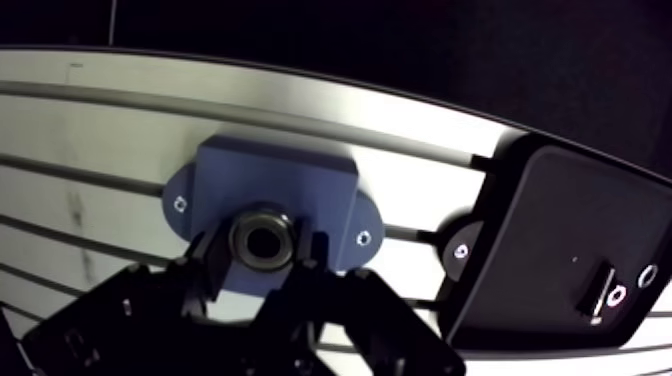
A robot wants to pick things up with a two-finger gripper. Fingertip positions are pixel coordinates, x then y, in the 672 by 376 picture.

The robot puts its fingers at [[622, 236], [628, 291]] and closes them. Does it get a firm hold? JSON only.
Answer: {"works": false, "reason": "slips"}

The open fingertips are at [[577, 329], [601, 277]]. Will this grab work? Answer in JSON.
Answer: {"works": false, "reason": "finger_hits_object"}

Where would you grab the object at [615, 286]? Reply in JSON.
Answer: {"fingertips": [[567, 326], [629, 266]]}

